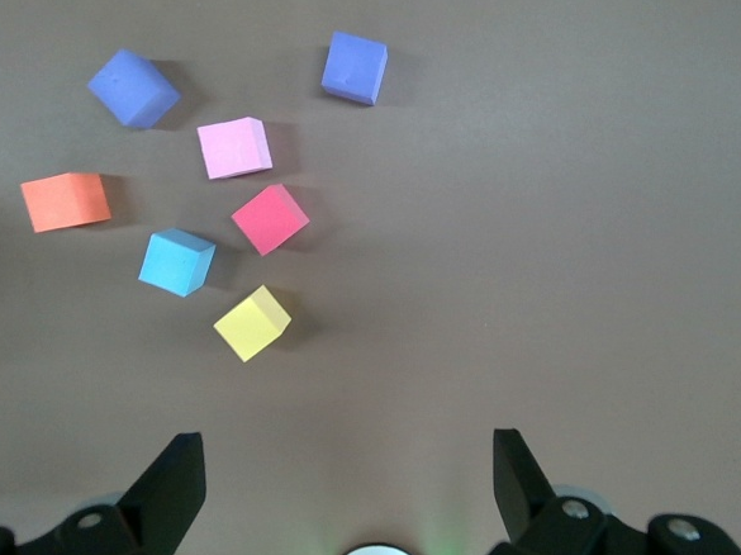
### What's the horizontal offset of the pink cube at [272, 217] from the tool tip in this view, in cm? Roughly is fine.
Just about 11 cm left.

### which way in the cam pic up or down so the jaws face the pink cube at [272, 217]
Looks like up.

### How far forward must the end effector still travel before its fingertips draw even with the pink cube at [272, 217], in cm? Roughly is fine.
Estimated 42 cm.

